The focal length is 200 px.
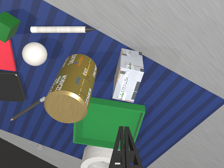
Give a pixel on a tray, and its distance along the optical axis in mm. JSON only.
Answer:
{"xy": [107, 122], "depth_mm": 480}

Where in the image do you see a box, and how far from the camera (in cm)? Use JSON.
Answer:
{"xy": [128, 75], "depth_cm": 31.8}

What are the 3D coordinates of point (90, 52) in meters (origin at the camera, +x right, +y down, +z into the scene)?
(-0.041, -0.060, 0.377)

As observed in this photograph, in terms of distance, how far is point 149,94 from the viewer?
16.72 inches

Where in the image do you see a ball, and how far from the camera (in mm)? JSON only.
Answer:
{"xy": [34, 53], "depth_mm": 343}

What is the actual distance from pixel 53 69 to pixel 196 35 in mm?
274

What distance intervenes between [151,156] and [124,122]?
153 mm

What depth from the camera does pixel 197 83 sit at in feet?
1.319

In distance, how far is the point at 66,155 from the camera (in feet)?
1.888

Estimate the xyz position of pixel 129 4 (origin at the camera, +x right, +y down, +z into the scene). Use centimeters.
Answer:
(2.8, -12.9, 32.3)

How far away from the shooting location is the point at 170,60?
37.6 cm

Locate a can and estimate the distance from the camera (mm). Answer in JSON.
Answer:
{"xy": [71, 90], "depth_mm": 288}

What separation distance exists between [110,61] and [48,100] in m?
0.147

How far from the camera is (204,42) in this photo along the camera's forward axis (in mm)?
352

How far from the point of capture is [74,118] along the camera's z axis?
309 mm

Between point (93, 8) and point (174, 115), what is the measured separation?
29.0 centimetres

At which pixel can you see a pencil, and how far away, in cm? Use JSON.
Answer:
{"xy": [28, 108], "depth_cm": 46.3}

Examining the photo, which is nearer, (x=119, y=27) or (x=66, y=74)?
(x=66, y=74)

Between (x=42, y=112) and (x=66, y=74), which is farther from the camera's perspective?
(x=42, y=112)

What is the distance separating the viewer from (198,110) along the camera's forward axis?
442 mm

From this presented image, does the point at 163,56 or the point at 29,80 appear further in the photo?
the point at 29,80

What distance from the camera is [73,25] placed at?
349mm

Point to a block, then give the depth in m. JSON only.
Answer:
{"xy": [6, 26], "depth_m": 0.319}
